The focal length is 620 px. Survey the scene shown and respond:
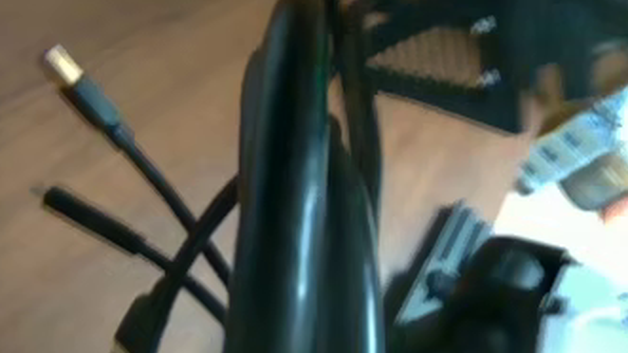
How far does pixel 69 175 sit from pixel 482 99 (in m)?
0.32

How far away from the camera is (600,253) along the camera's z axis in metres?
2.48

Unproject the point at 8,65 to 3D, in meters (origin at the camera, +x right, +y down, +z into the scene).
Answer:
(-0.228, -0.083, 0.462)

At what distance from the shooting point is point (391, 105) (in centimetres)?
68.9

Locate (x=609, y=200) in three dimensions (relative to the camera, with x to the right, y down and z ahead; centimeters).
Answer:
(121.5, 9.9, 251.0)

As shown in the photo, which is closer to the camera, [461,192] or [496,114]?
[496,114]

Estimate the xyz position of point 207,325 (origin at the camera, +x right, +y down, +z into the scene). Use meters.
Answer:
(-0.077, 0.108, 0.443)

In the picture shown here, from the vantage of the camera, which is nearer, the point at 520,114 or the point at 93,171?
the point at 520,114

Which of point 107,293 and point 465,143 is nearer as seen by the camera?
point 107,293

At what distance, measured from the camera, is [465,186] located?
27.14 inches

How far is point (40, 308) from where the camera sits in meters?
0.39

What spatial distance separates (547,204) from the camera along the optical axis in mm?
2446

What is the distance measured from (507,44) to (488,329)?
22.5cm

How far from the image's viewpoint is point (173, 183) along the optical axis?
1.602ft

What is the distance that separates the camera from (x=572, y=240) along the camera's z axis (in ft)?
7.94

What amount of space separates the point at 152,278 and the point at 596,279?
0.30m

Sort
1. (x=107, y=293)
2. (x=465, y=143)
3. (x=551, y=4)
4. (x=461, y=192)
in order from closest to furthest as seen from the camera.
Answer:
(x=551, y=4) < (x=107, y=293) < (x=461, y=192) < (x=465, y=143)

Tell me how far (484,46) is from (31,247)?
1.046 feet

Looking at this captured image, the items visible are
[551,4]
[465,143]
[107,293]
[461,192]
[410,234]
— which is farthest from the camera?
[465,143]

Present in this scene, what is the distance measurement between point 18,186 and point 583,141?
2.16 metres

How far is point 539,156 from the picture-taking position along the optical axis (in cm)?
231.3

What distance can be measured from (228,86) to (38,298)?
261mm

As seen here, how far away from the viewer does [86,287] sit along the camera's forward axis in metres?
0.41
